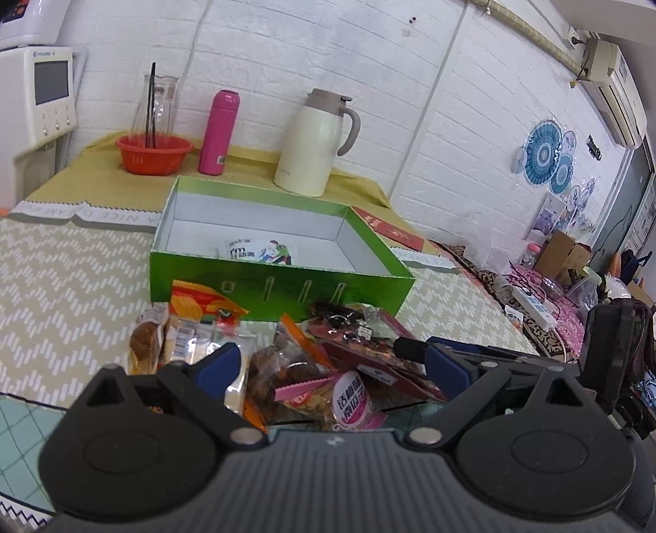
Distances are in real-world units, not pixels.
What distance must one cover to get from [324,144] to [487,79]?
0.662 meters

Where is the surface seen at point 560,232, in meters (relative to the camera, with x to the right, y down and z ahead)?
(1.178, -0.211, 1.298)

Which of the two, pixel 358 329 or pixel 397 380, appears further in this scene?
pixel 358 329

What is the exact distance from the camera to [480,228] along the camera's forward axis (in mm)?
1039

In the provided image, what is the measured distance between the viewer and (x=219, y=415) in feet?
0.213

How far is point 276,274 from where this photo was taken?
10.80 inches

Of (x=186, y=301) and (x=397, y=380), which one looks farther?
(x=186, y=301)

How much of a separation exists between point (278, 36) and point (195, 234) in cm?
55.7

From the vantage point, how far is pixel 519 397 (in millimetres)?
79

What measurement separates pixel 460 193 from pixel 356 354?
3.276ft

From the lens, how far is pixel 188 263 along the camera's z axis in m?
0.236

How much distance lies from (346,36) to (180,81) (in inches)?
17.11

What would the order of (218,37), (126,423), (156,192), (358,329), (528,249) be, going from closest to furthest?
(126,423), (358,329), (156,192), (218,37), (528,249)

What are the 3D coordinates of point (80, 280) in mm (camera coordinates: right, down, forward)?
(-271, 8, 236)

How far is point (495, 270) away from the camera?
1006 mm

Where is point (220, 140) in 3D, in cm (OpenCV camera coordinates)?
(-26.4, -29.7, 60.9)

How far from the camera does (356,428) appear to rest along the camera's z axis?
203mm

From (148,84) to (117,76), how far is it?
0.194m

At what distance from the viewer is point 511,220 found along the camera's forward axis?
1.214 meters

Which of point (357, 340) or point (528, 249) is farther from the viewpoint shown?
point (528, 249)

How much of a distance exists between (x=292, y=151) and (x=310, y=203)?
277 millimetres

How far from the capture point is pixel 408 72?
0.727m

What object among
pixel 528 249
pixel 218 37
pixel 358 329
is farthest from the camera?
pixel 528 249
